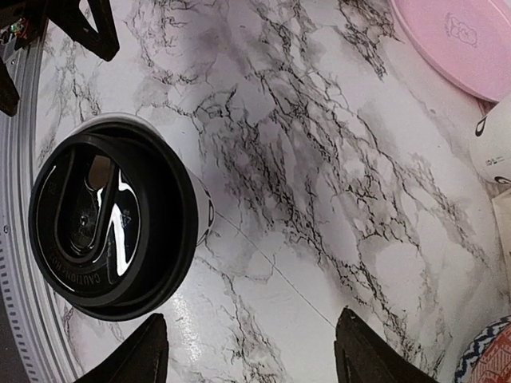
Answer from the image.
[INFO] Image-frame vertical shift to point the gripper at the pink plate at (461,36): up
[INFO] the pink plate L/R of the fingertips: right
[INFO] jaw tips to the pink plate forward along the gripper's pointing direction: 19.4 centimeters
